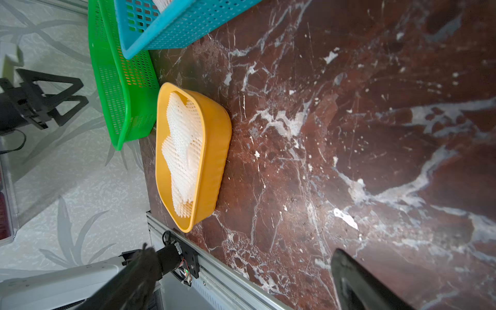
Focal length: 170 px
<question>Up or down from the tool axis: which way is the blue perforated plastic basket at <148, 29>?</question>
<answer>up</answer>
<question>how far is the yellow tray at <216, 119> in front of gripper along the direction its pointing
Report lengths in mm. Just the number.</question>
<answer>188</answer>
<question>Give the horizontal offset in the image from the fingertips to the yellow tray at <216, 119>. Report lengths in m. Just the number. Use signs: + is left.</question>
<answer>0.041</answer>
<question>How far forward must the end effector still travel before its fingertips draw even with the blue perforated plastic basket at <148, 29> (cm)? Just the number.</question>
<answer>19.5</answer>
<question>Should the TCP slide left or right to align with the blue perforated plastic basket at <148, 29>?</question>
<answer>left</answer>
